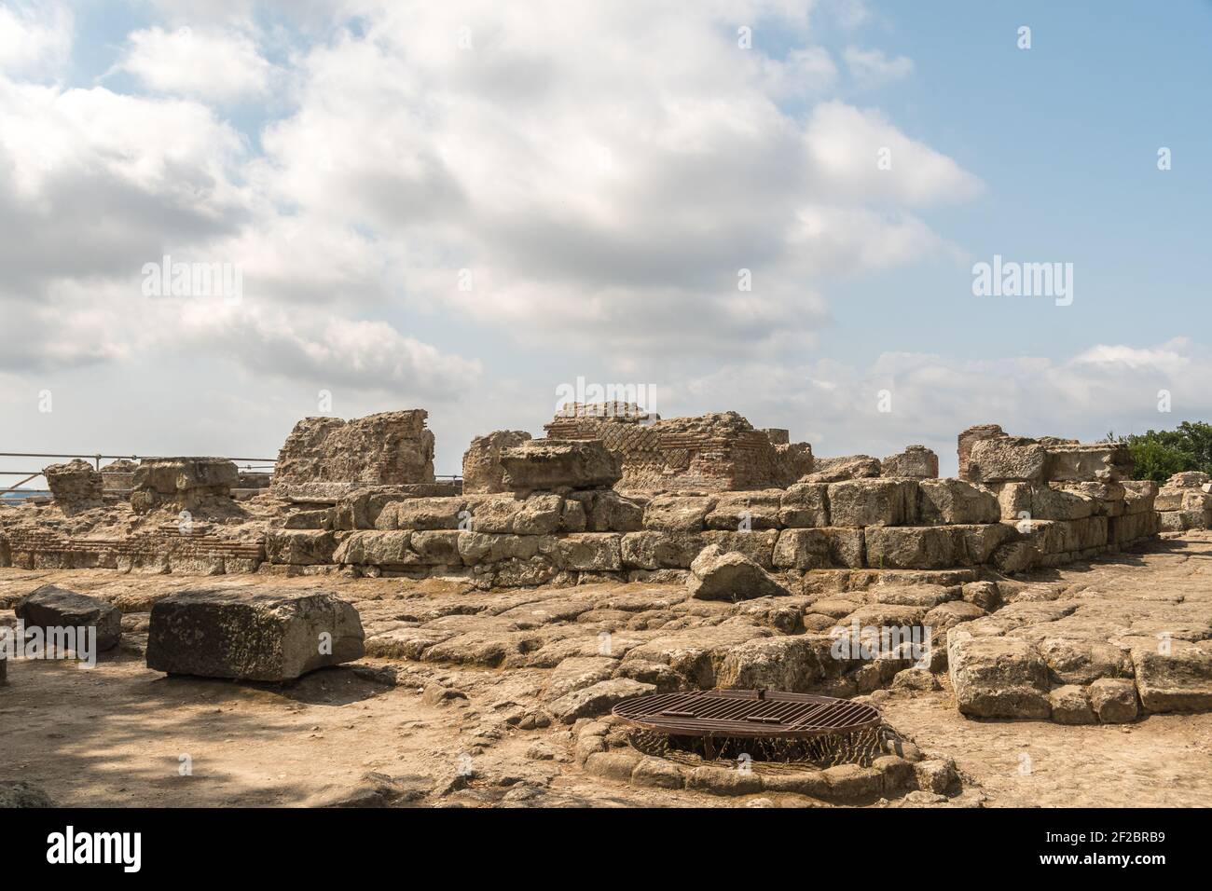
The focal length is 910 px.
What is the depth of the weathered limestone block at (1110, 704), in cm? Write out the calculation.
Edge pixels: (1089, 701), (1139, 701)
Physical span ≈ 30.2 cm
Span in pixels = 1139 − 1089 = 50 px
Depth = focal length × physical span ÷ span in pixels = 910 × 30.2 ÷ 50 = 549.6 cm
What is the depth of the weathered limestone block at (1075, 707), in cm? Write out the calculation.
Edge pixels: (1049, 704), (1092, 704)
Physical span ≈ 26.0 cm
Span in pixels = 1092 − 1049 = 43 px
Depth = focal length × physical span ÷ span in pixels = 910 × 26.0 ÷ 43 = 550.2 cm
